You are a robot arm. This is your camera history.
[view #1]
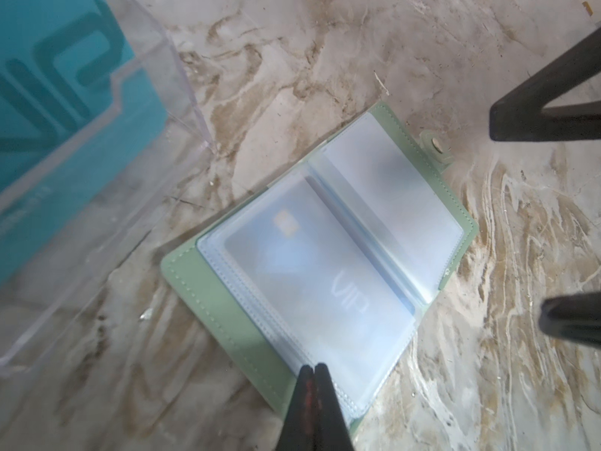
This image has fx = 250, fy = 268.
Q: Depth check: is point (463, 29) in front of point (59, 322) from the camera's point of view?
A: Nope.
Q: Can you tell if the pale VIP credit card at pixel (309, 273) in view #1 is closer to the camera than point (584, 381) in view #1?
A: Yep.
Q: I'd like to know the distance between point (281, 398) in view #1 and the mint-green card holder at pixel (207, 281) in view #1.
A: Around 5.3 cm.
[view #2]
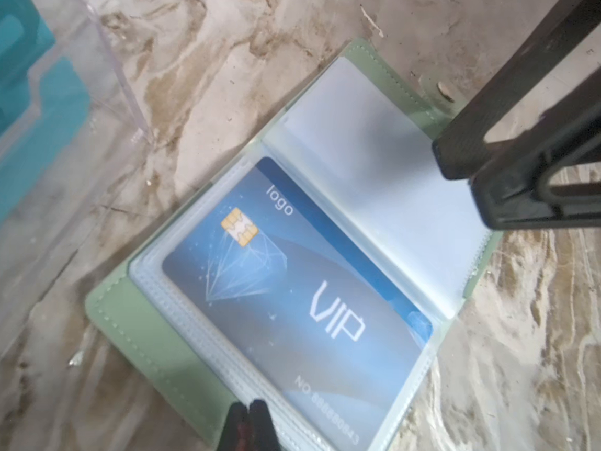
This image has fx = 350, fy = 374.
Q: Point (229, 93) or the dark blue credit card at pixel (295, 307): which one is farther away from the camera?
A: Point (229, 93).
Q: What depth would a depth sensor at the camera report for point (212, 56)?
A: Around 14.4 cm.
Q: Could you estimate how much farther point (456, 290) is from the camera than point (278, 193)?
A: Around 2.4 cm.
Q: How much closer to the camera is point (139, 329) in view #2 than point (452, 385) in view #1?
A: 3.1 cm.
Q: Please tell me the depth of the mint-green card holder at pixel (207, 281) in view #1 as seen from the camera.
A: Around 10.2 cm.
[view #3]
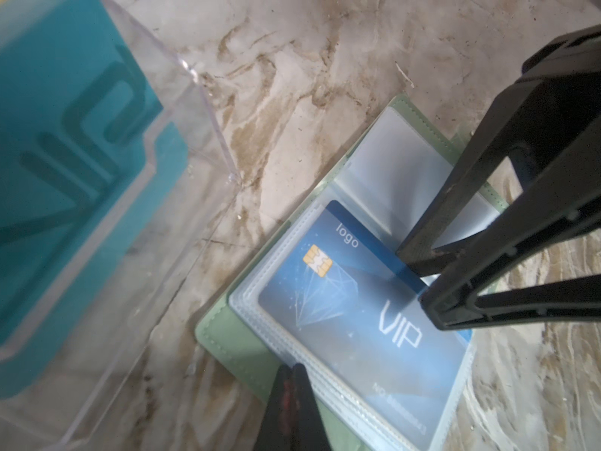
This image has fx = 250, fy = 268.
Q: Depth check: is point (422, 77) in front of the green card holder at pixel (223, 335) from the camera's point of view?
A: Nope.
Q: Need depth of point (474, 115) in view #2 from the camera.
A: Around 12.3 cm.
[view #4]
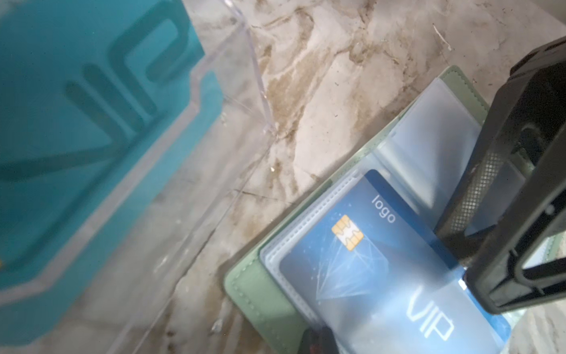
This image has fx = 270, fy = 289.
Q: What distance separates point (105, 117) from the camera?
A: Around 7.6 cm.
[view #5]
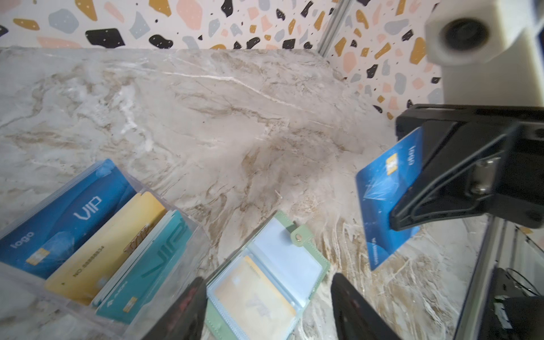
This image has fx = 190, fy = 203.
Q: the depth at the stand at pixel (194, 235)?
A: Around 23.6 cm.
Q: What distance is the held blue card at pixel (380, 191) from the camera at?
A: Around 11.5 cm.
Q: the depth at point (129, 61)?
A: Around 36.6 cm.
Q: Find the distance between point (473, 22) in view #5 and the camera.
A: Around 10.1 cm.
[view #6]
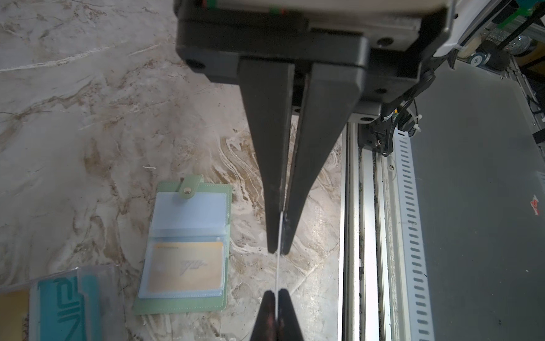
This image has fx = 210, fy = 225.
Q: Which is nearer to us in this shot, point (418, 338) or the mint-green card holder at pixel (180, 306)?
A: The mint-green card holder at pixel (180, 306).
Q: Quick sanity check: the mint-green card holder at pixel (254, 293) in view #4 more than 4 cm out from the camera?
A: Yep.
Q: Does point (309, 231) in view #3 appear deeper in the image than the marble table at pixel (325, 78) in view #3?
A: Nope.
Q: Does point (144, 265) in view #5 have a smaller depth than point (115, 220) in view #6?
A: Yep.
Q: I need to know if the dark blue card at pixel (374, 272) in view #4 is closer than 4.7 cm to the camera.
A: Nope.
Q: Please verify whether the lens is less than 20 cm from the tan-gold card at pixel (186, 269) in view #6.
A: Nope.
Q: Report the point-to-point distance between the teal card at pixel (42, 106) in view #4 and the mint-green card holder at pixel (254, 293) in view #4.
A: Around 7.3 cm.
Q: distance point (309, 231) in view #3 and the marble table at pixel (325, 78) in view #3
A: Around 9.0 cm.
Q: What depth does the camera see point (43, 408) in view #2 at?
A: Around 9.2 cm.
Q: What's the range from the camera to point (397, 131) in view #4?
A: Around 12.0 cm.
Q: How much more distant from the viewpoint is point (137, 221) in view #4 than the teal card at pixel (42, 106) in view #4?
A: Around 3.4 cm.
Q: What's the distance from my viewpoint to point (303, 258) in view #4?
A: Around 9.5 cm.
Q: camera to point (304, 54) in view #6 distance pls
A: Around 7.7 cm.
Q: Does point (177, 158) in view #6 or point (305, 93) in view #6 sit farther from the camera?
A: Point (177, 158) in view #6.
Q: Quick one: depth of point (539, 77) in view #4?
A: Around 9.7 cm.
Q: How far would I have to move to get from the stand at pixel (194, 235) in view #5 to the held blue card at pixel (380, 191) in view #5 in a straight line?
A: Around 20.7 cm.
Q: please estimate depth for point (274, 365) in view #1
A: Around 10.2 cm.
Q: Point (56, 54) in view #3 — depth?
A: Around 5.6 cm.
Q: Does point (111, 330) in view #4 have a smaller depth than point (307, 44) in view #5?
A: Yep.
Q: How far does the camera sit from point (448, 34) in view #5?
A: Around 11.0 cm.
